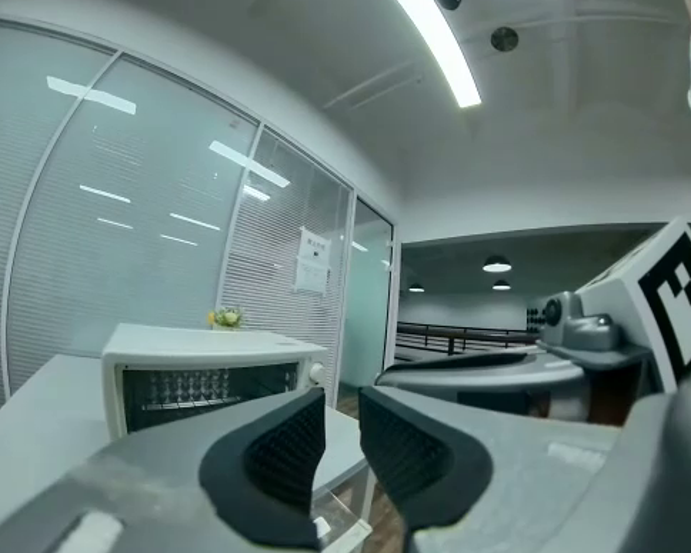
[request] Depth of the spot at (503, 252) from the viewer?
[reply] 12.6 ft.
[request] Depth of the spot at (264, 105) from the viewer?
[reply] 4.3 ft.
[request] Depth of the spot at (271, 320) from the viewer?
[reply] 4.5 ft.
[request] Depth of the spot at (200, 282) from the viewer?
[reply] 3.4 ft.
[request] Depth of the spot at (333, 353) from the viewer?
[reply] 5.9 ft.
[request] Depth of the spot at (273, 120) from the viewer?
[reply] 4.5 ft.
